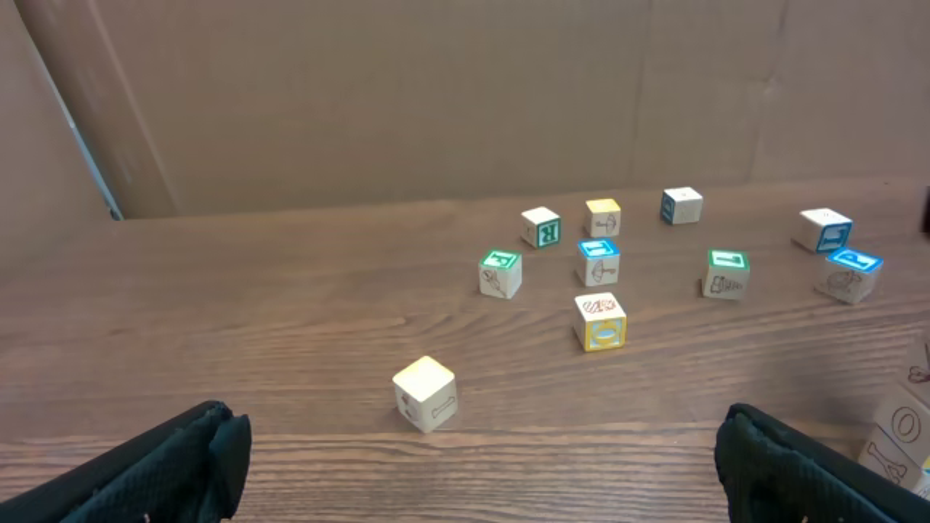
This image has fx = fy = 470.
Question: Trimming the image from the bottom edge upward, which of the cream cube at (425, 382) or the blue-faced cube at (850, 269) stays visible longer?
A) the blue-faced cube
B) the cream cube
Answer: A

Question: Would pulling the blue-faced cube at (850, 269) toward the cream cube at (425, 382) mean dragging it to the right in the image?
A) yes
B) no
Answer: B

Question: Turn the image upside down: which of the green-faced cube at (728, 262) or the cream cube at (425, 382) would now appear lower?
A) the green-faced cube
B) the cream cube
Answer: A

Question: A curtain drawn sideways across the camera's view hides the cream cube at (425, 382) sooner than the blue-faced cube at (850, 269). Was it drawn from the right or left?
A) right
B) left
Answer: B

